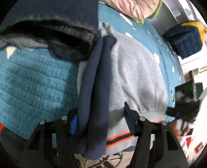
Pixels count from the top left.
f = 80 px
What distance separates the orange-navy striped hem at (119, 140) from the camera (centimetres)?
Answer: 11.6 cm
Estimate depth: the navy sleeve at (95, 90). Measure in centimetres.
Answer: 10.6 cm
Any idea how far the orange-navy striped hem at (119, 140) is from the navy sleeve at (95, 90) (centimetres)?
Answer: 10.4 cm
Which is the closer of the two, the surface at (59, 114) or the surface at (159, 101)?
Answer: the surface at (59, 114)
The surface at (96, 104) is it farther from camera than the surface at (139, 105)? (Y/N)
Answer: N
What's the range from the camera to the surface at (81, 127) (centimetres)?
Answer: 8.4 cm
From this vantage point, how far off is the surface at (142, 96) (centimetres)?
Answer: 15.3 cm
